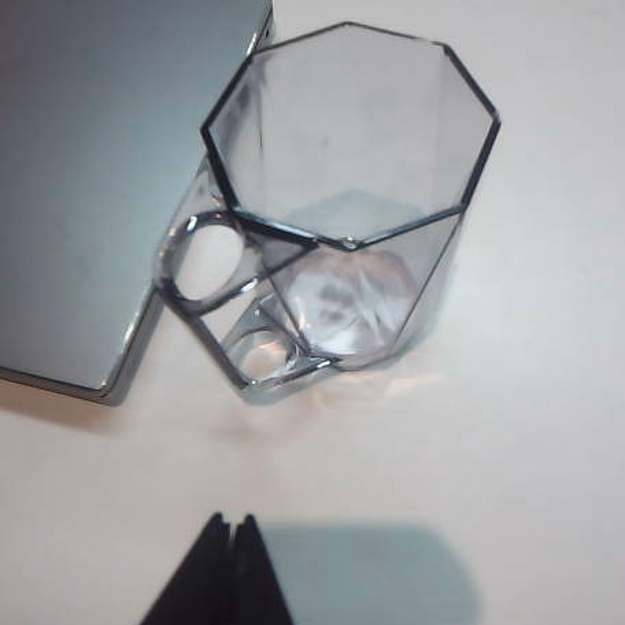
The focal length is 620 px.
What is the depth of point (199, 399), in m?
0.245
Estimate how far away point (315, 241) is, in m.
0.153
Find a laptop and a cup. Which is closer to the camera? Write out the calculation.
Laptop: at (30, 107), depth ≈ 29.7 cm
Cup: at (350, 132), depth ≈ 21.8 cm
Depths: 21.8 < 29.7
Closer to the camera: cup
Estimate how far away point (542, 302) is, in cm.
25.3
